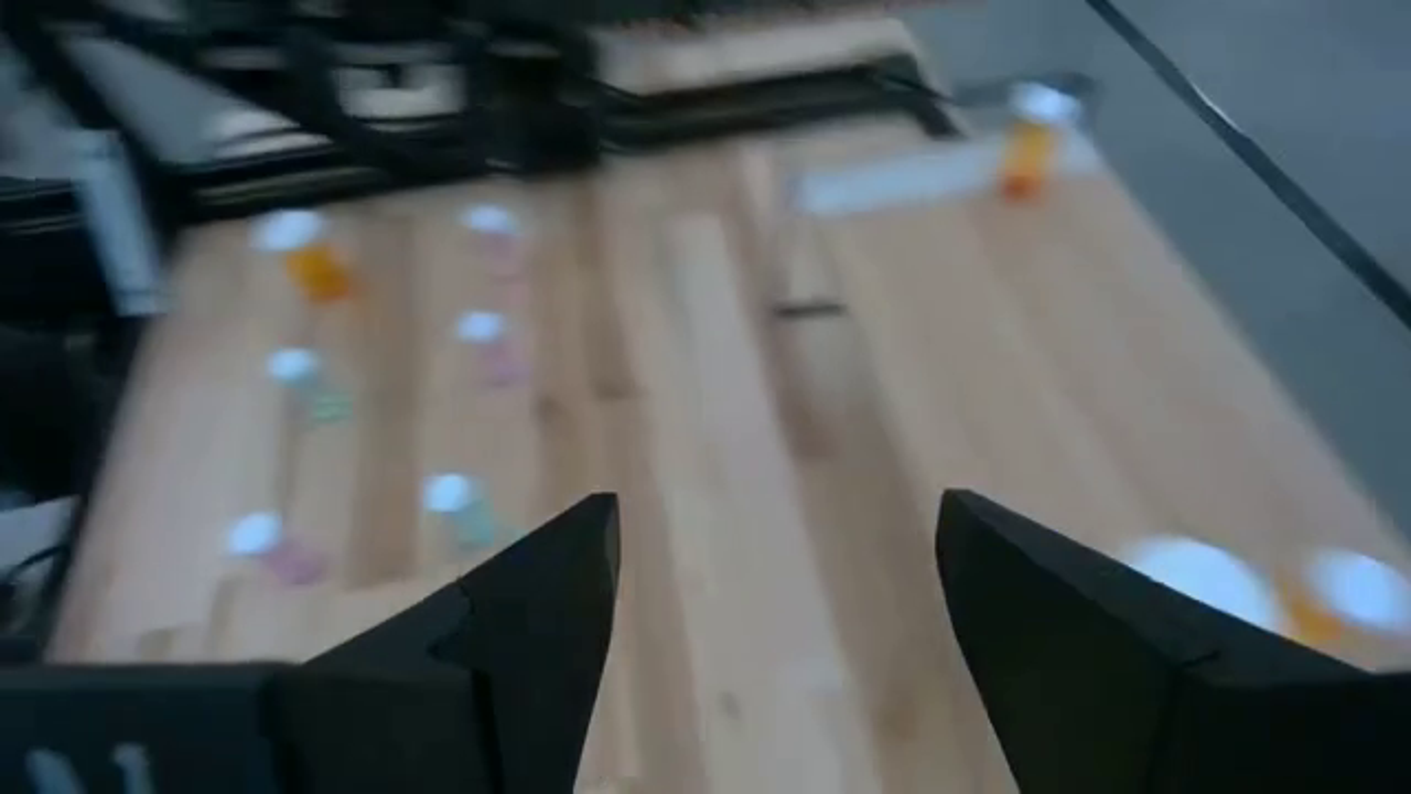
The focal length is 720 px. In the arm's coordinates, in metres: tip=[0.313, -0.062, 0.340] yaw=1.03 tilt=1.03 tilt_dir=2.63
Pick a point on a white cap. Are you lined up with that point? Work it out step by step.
White cap: pixel (256, 530)
Spot straight below the gripper: below the image
Gap right in the image ≈ -0.303 m
Gap up in the image ≈ 0.149 m
Image right, in the arm's axes = (cos(yaw), sin(yaw)) = (cos(1.03), sin(1.03)) = (0.515, 0.857)
Image up, in the arm's axes = (-sin(yaw), cos(yaw)) = (-0.857, 0.515)
Move = gap right * image right + gap up * image up = -0.303 * (0.515, 0.857) + 0.149 * (-0.857, 0.515) = (-0.284, -0.183) m
Target = tip + move = (0.313, -0.062) + (-0.284, -0.183) = (0.029, -0.245) m
Length of the move = sqrt((-0.284)^2 + (-0.183)^2) = 0.338 m
Lined up (within 0.02 m)? 0.338 >= 0.02, so no
